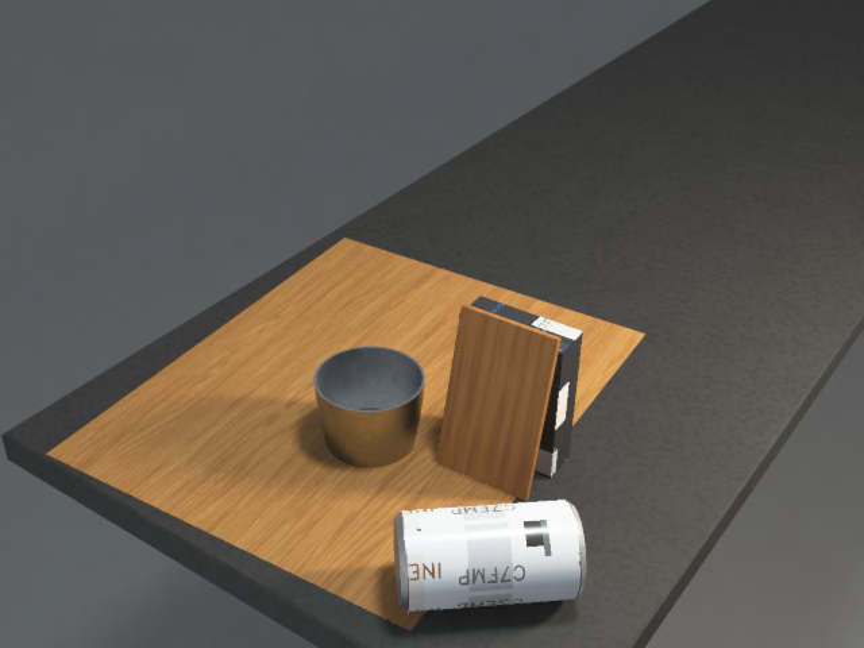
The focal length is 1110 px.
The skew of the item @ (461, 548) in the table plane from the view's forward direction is 83°.
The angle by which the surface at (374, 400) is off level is 80°.
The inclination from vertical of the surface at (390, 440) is 8°.
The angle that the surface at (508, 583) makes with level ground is 80°.
